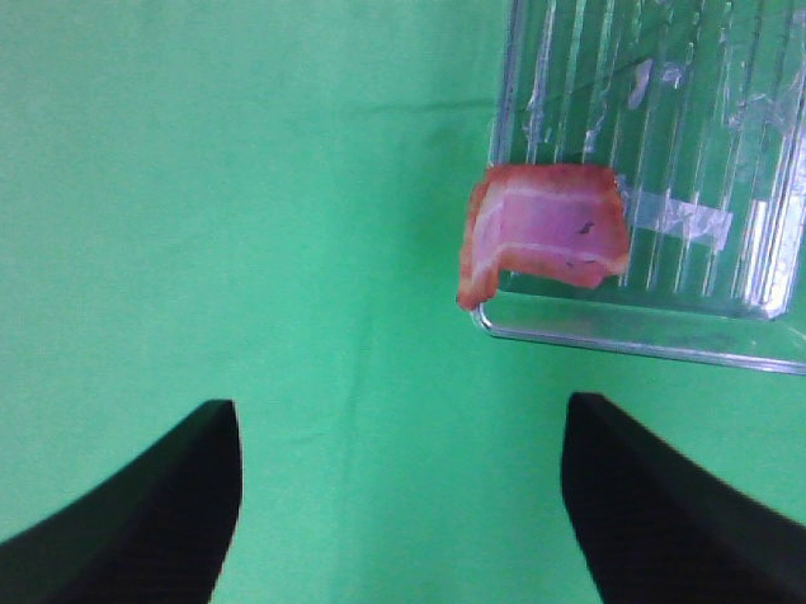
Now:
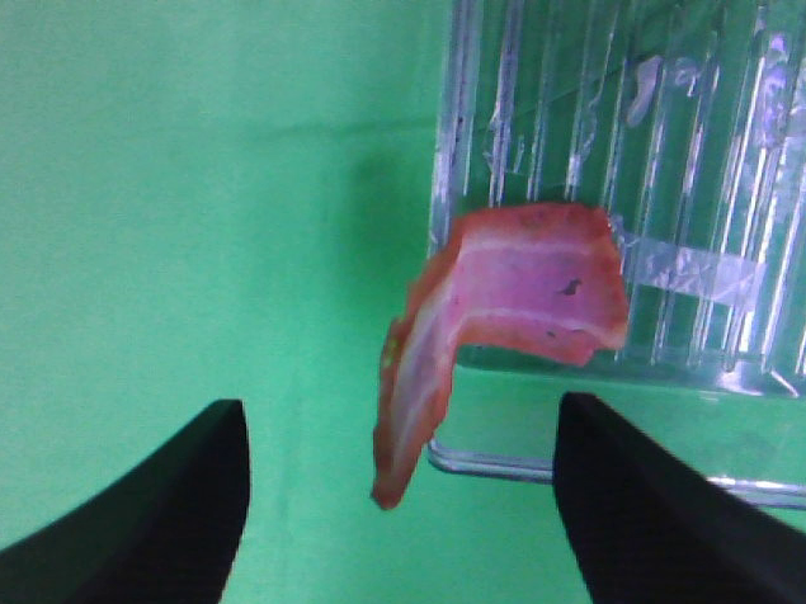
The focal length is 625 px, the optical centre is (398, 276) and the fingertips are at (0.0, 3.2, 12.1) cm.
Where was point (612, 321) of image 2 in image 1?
[616, 253]
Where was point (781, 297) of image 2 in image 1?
[745, 241]
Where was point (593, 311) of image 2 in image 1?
[602, 246]
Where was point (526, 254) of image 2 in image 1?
[552, 202]
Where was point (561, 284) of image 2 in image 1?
[578, 226]
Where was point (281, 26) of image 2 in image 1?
[379, 32]
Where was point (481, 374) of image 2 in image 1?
[515, 295]
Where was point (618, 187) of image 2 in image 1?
[622, 154]
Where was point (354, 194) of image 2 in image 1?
[425, 156]
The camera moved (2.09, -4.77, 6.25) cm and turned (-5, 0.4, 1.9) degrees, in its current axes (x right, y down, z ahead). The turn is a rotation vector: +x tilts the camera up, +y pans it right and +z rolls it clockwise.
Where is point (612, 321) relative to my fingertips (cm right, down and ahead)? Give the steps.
In image 1: (616, 253)
Lens distortion: small
Corrected for the turn = (616, 253) rotated by (5, -0.4, -1.9) degrees = (611, 191)
Disparity in y = 191 - 321 = -130 px
Pixels from centre = 191 - 276 = -85 px
Depth = (focal length * move down - pixels from centre * move ahead) / disparity = (625 * (-4.77) - (-85) * 6.25) / (-130) = (-2981.25 - (-531.25)) / (-130) = -2450 / (-130) = 18.8 cm
Right of the camera = (x - centre x) * depth / focal length = (612 - 398) * 18.8 / 625 = 6.4 cm
Down from the camera = (y - centre y) * depth / focal length = (321 - 276) * 18.8 / 625 = 1.4 cm
From the fingertips = (right, down, depth) - fingertips = (6.4, 1.4, 18.8) - (0.0, 3.2, 12.1) = (6.4, -1.8, 6.7) cm
Between the fingers? no
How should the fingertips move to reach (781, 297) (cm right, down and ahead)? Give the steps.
In image 1: (745, 241)
Lens distortion: small
Corrected for the turn = (745, 241) rotated by (5, -0.4, -1.9) degrees = (740, 175)
Disparity in y = 175 - 297 = -122 px
Pixels from centre = 175 - 276 = -101 px
Depth = (focal length * move down - pixels from centre * move ahead) / disparity = (625 * (-4.77) - (-101) * 6.25) / (-122) = (-2981.25 - (-631.25)) / (-122) = -2350 / (-122) = 19.3 cm
Right of the camera = (x - centre x) * depth / focal length = (781 - 398) * 19.3 / 625 = 11.8 cm
Down from the camera = (y - centre y) * depth / focal length = (297 - 276) * 19.3 / 625 = 0.6 cm
From the fingertips = (right, down, depth) - fingertips = (11.8, 0.6, 19.3) - (0.0, 3.2, 12.1) = (11.8, -2.6, 7.2) cm
Between the fingers? no
